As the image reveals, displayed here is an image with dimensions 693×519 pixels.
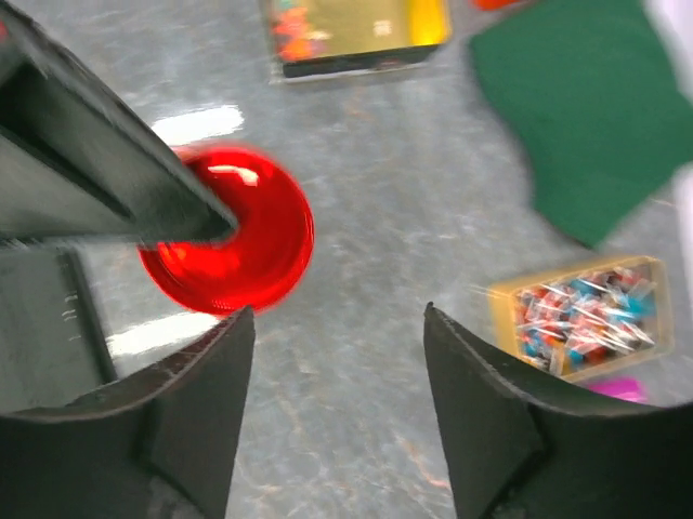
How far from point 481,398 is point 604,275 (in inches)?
19.93

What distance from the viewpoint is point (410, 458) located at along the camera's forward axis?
0.495 metres

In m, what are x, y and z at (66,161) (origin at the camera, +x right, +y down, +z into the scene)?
(-0.085, -0.030, 0.128)

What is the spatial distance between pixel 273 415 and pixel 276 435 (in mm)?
23

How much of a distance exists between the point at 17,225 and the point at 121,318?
12.80 inches

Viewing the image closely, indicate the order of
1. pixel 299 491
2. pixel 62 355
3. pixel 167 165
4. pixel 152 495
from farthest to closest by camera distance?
1. pixel 299 491
2. pixel 62 355
3. pixel 167 165
4. pixel 152 495

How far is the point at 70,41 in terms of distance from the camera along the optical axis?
1.299ft

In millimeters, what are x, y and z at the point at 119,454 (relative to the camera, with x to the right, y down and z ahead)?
(-32, 28, 60)

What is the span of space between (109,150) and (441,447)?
488mm

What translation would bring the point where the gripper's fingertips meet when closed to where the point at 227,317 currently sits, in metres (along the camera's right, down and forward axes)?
(-0.036, -0.002, -0.012)

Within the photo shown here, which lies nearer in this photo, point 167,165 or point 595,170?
point 167,165

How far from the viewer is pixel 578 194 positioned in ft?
1.596

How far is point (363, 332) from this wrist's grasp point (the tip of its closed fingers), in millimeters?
330

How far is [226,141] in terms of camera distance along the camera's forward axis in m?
0.431

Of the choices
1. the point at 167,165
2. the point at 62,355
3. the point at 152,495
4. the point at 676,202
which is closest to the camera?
the point at 152,495

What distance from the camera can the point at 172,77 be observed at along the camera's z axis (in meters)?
0.417

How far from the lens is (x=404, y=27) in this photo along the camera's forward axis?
1.492ft

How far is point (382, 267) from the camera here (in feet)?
1.549

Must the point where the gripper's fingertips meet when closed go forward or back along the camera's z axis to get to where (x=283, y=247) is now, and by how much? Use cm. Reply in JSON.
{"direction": "forward", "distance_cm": 1.9}

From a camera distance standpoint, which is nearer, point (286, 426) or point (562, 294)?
point (286, 426)

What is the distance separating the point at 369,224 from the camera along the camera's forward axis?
0.466m

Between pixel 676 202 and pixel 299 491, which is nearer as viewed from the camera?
pixel 299 491

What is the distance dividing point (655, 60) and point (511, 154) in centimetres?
20.0

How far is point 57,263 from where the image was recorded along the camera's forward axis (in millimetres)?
407

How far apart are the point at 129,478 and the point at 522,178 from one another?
515mm

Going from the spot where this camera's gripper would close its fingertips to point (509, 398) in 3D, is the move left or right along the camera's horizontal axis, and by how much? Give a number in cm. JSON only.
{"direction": "right", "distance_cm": 3.1}

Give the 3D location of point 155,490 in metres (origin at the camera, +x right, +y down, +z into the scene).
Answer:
(-0.032, 0.039, 0.071)
